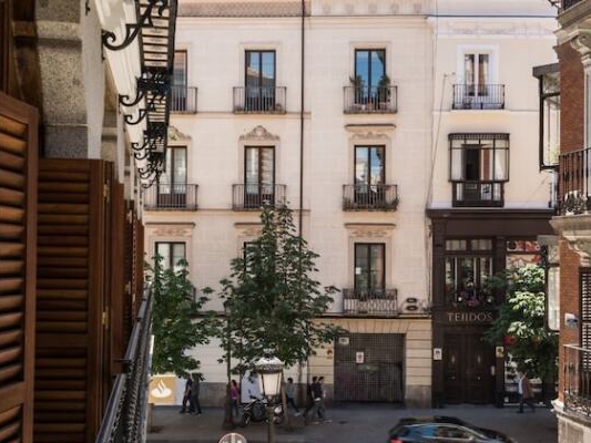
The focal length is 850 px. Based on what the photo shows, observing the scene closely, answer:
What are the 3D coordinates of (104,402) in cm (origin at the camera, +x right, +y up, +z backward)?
(-118, -112, -525)

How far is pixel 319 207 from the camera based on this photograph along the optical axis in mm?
29686

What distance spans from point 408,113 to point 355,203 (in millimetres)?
3650

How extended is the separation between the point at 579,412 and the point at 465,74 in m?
17.9

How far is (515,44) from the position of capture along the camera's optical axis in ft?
96.0

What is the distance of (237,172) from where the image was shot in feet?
97.7

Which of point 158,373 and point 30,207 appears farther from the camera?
point 158,373

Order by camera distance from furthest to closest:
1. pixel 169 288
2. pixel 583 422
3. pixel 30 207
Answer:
pixel 169 288, pixel 583 422, pixel 30 207

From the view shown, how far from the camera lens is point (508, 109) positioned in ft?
95.7

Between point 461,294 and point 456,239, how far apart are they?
1.88 m

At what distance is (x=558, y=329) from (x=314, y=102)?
50.9ft

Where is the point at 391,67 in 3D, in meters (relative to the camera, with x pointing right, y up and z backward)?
(3.37, 5.40, -29.65)

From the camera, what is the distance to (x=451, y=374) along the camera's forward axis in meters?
29.6

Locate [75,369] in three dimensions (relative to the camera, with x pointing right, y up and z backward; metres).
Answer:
(-1.19, -0.81, -4.62)

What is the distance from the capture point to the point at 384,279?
29.3m

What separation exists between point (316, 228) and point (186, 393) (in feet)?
23.4

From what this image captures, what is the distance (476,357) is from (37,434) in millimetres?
26294

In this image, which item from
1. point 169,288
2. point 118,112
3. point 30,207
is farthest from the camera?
point 169,288

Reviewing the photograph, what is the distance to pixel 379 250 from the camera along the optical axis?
29572mm

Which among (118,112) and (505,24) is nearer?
(118,112)

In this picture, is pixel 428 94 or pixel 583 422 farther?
pixel 428 94

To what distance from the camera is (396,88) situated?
2954 centimetres

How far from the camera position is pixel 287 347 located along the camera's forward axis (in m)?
25.1
